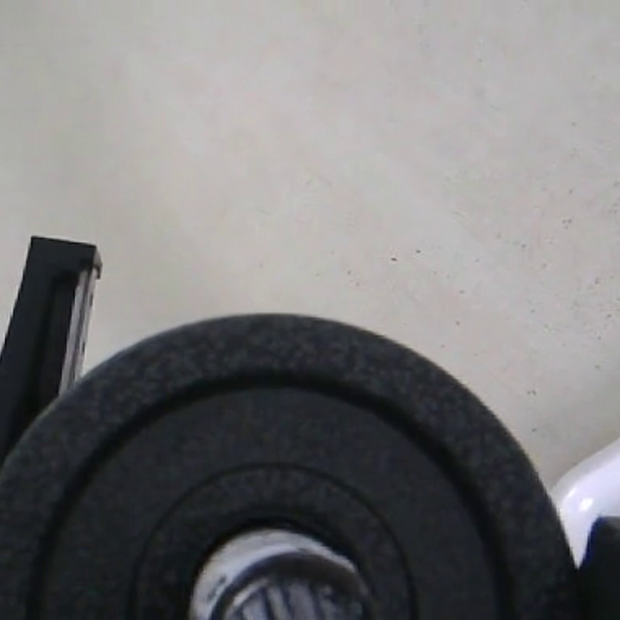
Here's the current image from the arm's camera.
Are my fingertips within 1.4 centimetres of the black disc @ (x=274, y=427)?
no
